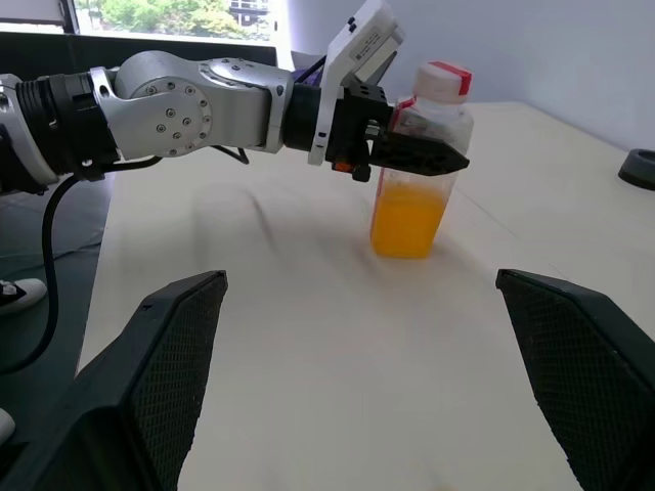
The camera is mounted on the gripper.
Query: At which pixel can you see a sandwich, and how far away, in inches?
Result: not in the image
Query: how far away is the spot at pixel (209, 242) from the bottle seen at (409, 218)
Use inches.
Result: 7.1
